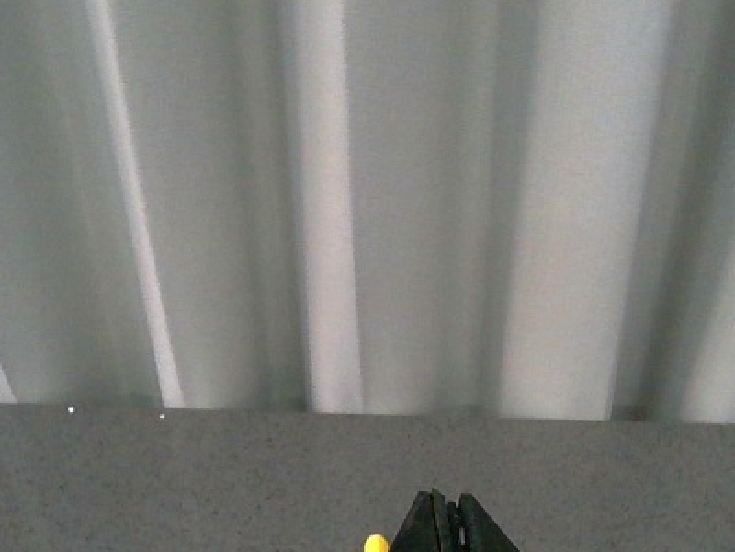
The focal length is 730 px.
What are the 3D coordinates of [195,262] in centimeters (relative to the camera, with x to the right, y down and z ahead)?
(-13.3, -1.0, 56.9)

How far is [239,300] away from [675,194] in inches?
13.96

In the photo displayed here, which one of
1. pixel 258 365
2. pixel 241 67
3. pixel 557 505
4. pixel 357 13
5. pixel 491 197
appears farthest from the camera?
pixel 258 365

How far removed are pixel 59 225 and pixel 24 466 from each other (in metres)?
0.195

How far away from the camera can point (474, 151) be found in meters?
0.562

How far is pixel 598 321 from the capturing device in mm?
559

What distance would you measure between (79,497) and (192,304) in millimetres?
167

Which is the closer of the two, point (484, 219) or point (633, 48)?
point (633, 48)

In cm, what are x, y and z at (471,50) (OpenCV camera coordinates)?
(7.2, -15.5, 52.5)

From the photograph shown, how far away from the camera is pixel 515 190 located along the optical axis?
0.552 m

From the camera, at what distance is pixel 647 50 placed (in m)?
0.464

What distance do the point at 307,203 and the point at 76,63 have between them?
0.200 m

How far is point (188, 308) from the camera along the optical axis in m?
0.581

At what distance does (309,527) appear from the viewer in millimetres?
488

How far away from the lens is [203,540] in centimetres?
47.6

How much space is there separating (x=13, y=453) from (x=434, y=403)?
1.149 feet

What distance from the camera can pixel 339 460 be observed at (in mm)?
555

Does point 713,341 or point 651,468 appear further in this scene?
point 713,341

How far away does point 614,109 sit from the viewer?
0.484 m

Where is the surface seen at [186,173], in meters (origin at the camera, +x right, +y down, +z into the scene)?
(-0.131, -0.073, 0.539)

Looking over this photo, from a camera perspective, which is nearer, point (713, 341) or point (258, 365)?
point (713, 341)

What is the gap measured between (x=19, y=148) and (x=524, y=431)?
45.1cm

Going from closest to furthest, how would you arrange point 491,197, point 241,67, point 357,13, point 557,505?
point 357,13 < point 557,505 < point 241,67 < point 491,197
